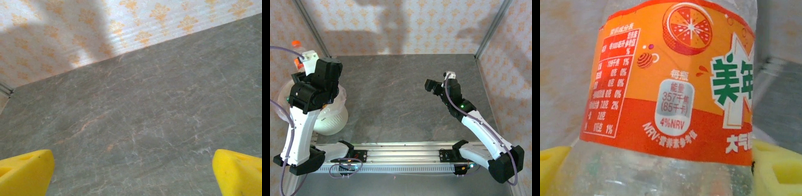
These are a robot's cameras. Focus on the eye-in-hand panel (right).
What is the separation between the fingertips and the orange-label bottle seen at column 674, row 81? roughly 4.0 cm
